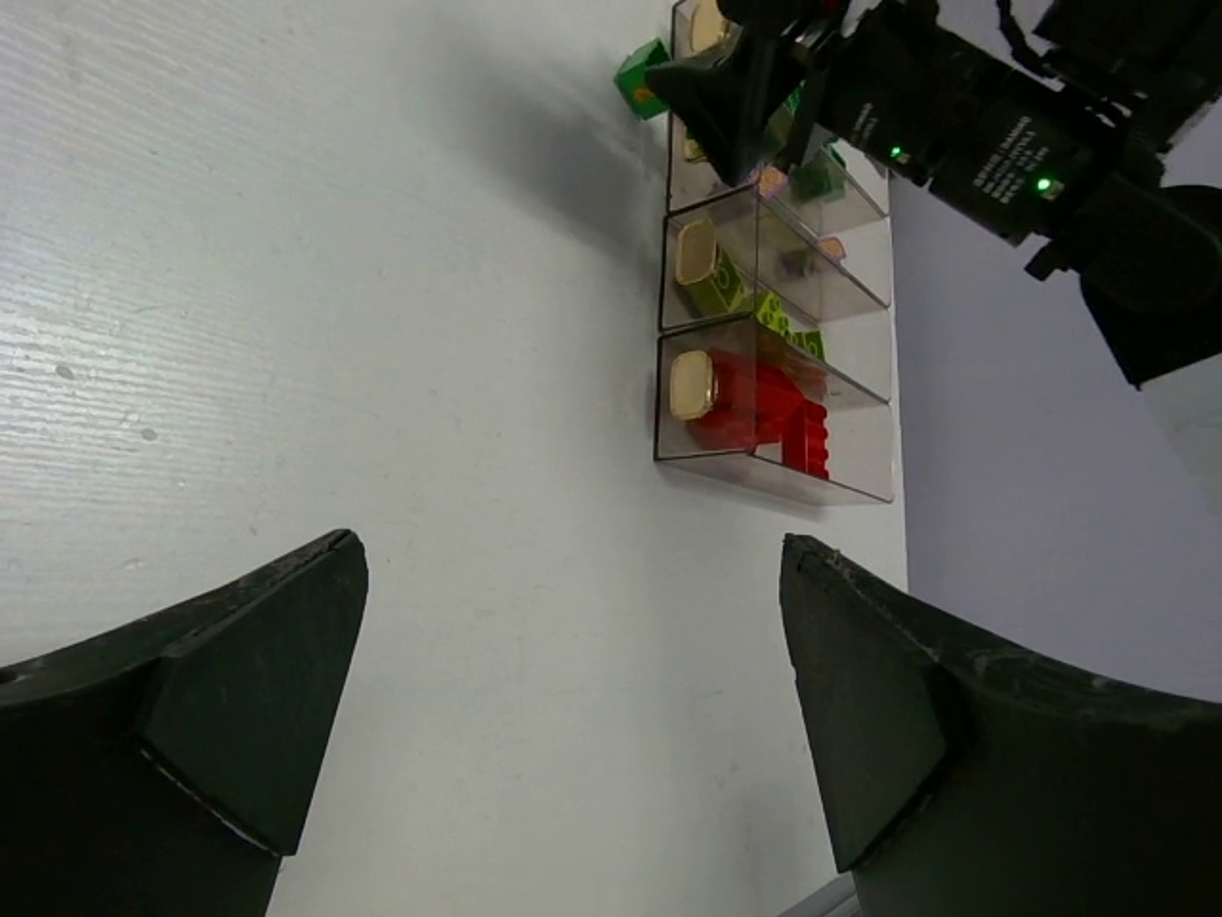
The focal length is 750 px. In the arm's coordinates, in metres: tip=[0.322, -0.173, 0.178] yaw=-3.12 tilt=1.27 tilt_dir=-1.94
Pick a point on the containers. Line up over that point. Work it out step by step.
Containers: pixel (764, 472)
Spot straight below the gripper: (208, 575)
Error right in the picture ≈ 0.311 m
Error up in the picture ≈ 0.076 m
Picture right, in the arm's axes = (cos(yaw), sin(yaw)) = (cos(-3.12), sin(-3.12)) = (-1.000, -0.022)
Picture up, in the arm's axes = (-sin(yaw), cos(yaw)) = (0.022, -1.000)
Move = error right × picture right + error up × picture up = 0.311 × (-1.000, -0.022) + 0.076 × (0.022, -1.000) = (-0.309, -0.083) m
Target = tip + move = (0.322, -0.173) + (-0.309, -0.083) = (0.013, -0.256) m
Distance to move = √((-0.309)² + (-0.083)²) = 0.320 m
Lined up before moving (within 0.02 m)? 0.320 ≥ 0.02, so no
